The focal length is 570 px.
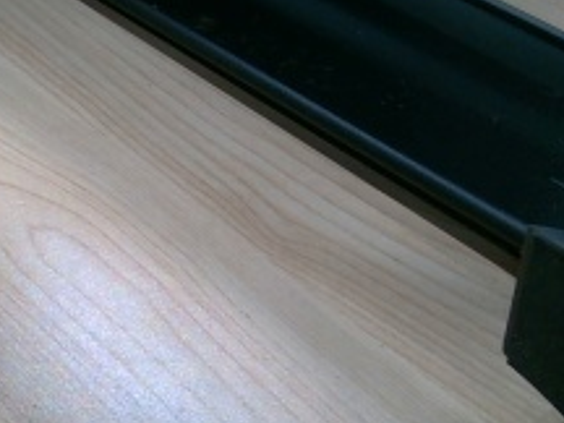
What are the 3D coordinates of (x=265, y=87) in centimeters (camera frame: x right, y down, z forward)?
(-0.8, -5.4, 24.8)

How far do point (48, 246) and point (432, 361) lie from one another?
12.4 cm

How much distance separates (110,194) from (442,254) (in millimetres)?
122

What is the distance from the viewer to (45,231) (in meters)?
0.173

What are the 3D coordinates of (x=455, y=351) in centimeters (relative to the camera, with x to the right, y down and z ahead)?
(5.3, 4.4, 19.1)

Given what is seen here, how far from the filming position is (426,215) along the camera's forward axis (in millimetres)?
233

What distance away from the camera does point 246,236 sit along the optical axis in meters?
0.198

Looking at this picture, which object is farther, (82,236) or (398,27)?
(398,27)

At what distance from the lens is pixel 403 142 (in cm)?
24.1

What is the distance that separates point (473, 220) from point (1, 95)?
190mm

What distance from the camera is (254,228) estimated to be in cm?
20.1

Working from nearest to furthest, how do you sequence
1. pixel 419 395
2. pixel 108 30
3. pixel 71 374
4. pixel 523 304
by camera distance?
pixel 523 304 → pixel 71 374 → pixel 419 395 → pixel 108 30

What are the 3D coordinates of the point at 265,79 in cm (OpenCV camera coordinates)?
(-0.8, -5.7, 24.8)

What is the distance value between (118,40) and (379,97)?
12.3 cm

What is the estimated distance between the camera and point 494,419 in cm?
17.8

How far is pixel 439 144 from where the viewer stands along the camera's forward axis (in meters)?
0.248

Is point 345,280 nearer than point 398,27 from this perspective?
Yes

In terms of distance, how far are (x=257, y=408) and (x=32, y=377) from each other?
0.060 m

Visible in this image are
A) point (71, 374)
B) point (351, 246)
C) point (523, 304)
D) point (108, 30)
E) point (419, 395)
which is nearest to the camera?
point (523, 304)

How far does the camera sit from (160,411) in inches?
5.73

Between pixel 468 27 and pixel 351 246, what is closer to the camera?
pixel 351 246

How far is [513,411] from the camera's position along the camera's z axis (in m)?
0.181

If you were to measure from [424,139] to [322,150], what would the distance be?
0.042 metres
